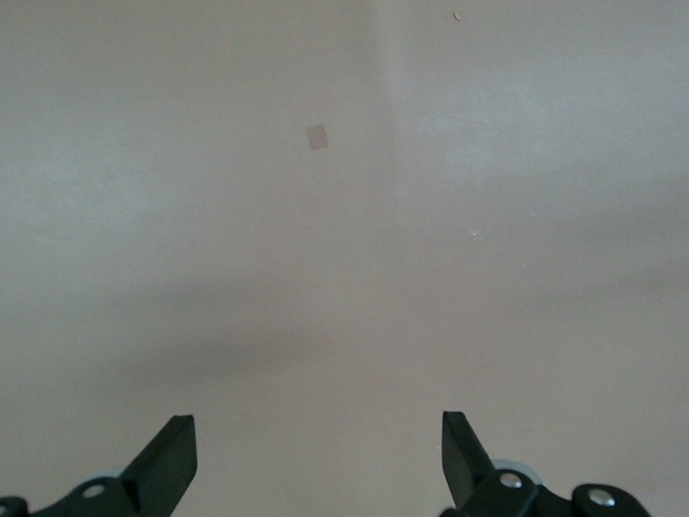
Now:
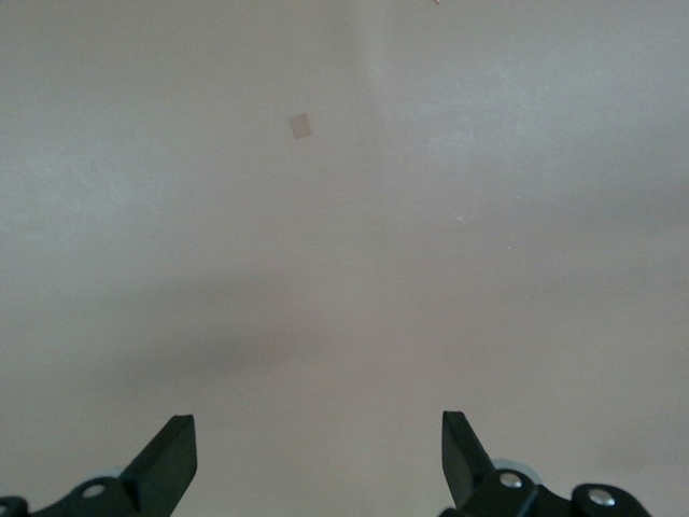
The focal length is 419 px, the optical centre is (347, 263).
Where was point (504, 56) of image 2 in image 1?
[522, 74]
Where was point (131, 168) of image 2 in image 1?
[146, 174]
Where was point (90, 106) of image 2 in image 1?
[108, 111]
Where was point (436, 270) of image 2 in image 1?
[449, 285]
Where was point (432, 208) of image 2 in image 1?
[446, 222]
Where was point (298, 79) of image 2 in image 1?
[317, 90]
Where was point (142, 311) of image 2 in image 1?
[151, 318]
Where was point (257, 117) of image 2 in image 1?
[275, 127]
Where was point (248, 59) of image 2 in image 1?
[267, 70]
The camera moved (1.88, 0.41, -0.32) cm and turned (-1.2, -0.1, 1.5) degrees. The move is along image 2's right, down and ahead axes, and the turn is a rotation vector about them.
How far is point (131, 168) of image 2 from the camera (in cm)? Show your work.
In image 1: (146, 174)
Lens distortion: small
Corrected for the turn = (146, 174) rotated by (1.2, 0.1, -1.5) degrees = (144, 170)
Shift in x = 144 − 131 = 13 px
Pixels from centre = 144 − 347 = -203 px
Depth = (focal length × move right − pixels from centre × move ahead) / shift = (419 × 1.88 − (-203) × (-0.32)) / 13 = (787.72 − 64.96) / 13 = 722.76 / 13 = 55.6 cm
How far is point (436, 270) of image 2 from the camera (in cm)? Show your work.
In image 1: (449, 285)
Lens distortion: small
Corrected for the turn = (449, 285) rotated by (1.2, 0.1, -1.5) degrees = (450, 274)
Shift in x = 450 − 436 = 14 px
Pixels from centre = 450 − 347 = 103 px
Depth = (focal length × move right − pixels from centre × move ahead) / shift = (419 × 1.88 − 103 × (-0.32)) / 14 = (787.72 − (-32.96)) / 14 = 820.68 / 14 = 58.6 cm
